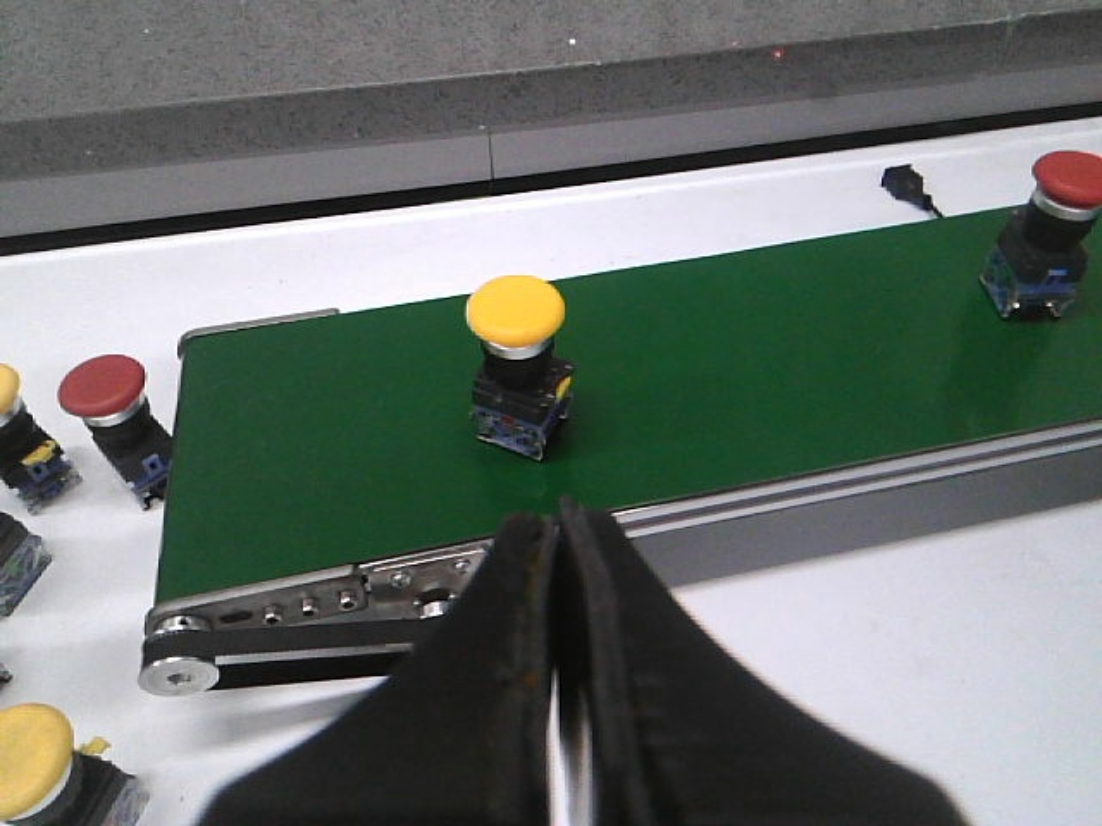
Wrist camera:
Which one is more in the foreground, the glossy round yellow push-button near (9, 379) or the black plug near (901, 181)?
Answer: Looking at the glossy round yellow push-button near (9, 379) and the black plug near (901, 181), the camera sits closer to the glossy round yellow push-button.
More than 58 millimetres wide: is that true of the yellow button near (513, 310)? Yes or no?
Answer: no
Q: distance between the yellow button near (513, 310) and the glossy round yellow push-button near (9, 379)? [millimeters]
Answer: The vector from the yellow button near (513, 310) to the glossy round yellow push-button near (9, 379) has a length of 256 millimetres.
